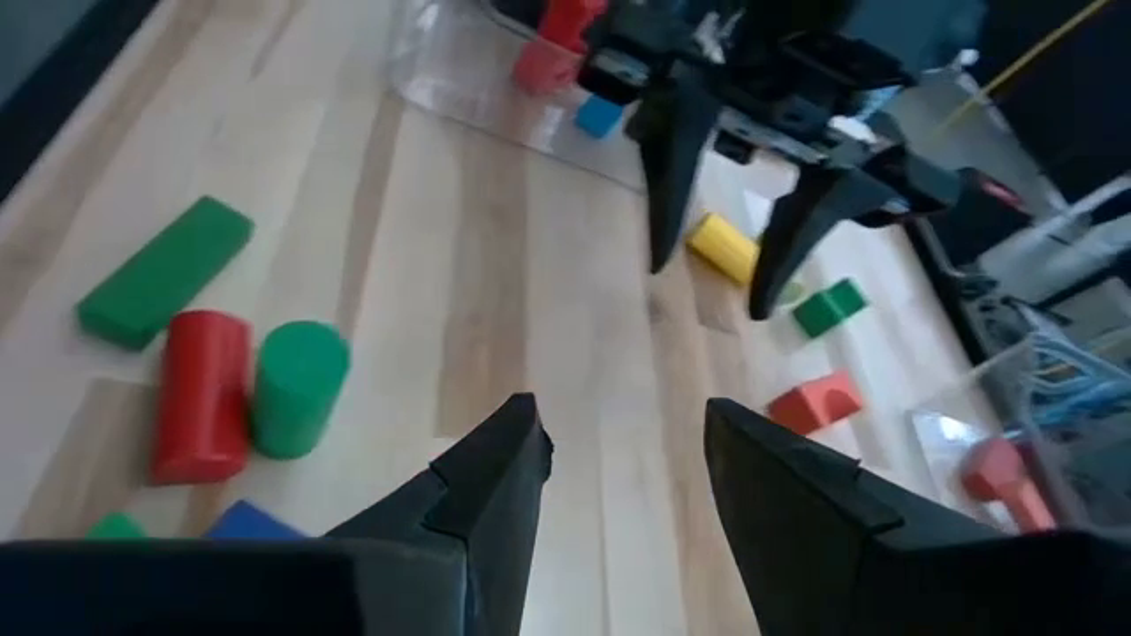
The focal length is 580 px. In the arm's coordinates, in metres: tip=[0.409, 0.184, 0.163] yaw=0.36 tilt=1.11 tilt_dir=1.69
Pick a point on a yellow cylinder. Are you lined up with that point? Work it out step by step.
Yellow cylinder: at (725, 246)
Where the gripper would land, going straight down: (417, 609)
Error right in the image ≈ 0.180 m
Error up in the image ≈ 0.266 m
Image right, in the arm's axes = (cos(yaw), sin(yaw)) = (cos(0.36), sin(0.36)) = (0.936, 0.352)
Image up, in the arm's axes = (-sin(yaw), cos(yaw)) = (-0.352, 0.936)
Move = error right × image right + error up × image up = 0.180 × (0.936, 0.352) + 0.266 × (-0.352, 0.936) = (0.075, 0.312) m
Target = tip + move = (0.409, 0.184) + (0.075, 0.312) = (0.484, 0.496) m
Length of the move = √(0.075² + 0.312²) = 0.321 m
Lined up (within 0.02 m)? 0.321 ≥ 0.02, so no
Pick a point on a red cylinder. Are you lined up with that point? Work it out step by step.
Red cylinder: at (202, 407)
Where the gripper would land, going straight down: (417, 609)
Error right in the image ≈ -0.094 m
Error up in the image ≈ 0.049 m
Image right, in the arm's axes = (cos(yaw), sin(yaw)) = (cos(0.36), sin(0.36)) = (0.936, 0.352)
Image up, in the arm's axes = (-sin(yaw), cos(yaw)) = (-0.352, 0.936)
Move = error right × image right + error up × image up = -0.094 × (0.936, 0.352) + 0.049 × (-0.352, 0.936) = (-0.105, 0.013) m
Target = tip + move = (0.409, 0.184) + (-0.105, 0.013) = (0.304, 0.197) m
Length of the move = √((-0.105)² + 0.013²) = 0.106 m
Lined up (within 0.02 m)? 0.106 ≥ 0.02, so no
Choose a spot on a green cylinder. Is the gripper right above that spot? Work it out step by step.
Green cylinder: at (304, 352)
Where the gripper would land, going straight down: (417, 609)
Error right in the image ≈ -0.066 m
Error up in the image ≈ 0.061 m
Image right, in the arm's axes = (cos(yaw), sin(yaw)) = (cos(0.36), sin(0.36)) = (0.936, 0.352)
Image up, in the arm's axes = (-sin(yaw), cos(yaw)) = (-0.352, 0.936)
Move = error right × image right + error up × image up = -0.066 × (0.936, 0.352) + 0.061 × (-0.352, 0.936) = (-0.083, 0.034) m
Target = tip + move = (0.409, 0.184) + (-0.083, 0.034) = (0.326, 0.218) m
Length of the move = √((-0.083)² + 0.034²) = 0.090 m
Lined up (within 0.02 m)? 0.090 ≥ 0.02, so no
